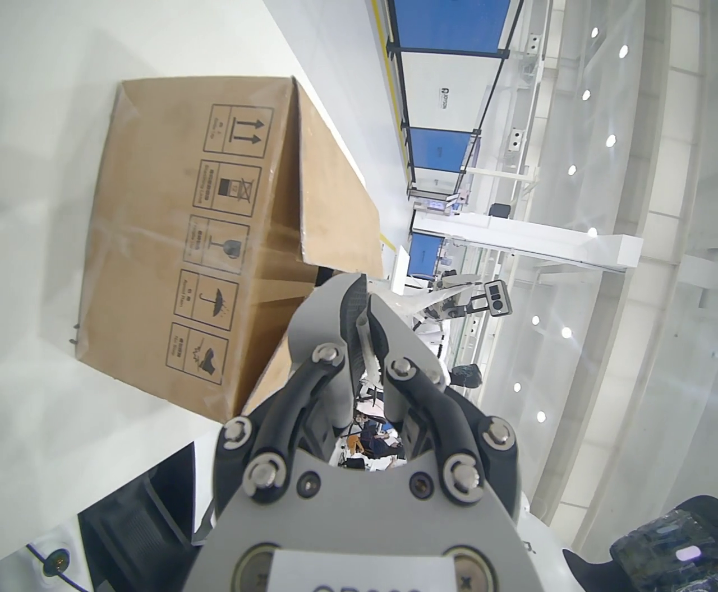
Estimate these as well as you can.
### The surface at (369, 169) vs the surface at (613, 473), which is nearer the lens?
the surface at (369, 169)

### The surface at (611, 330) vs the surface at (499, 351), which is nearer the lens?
the surface at (611, 330)

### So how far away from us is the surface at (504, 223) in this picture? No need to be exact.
19 feet

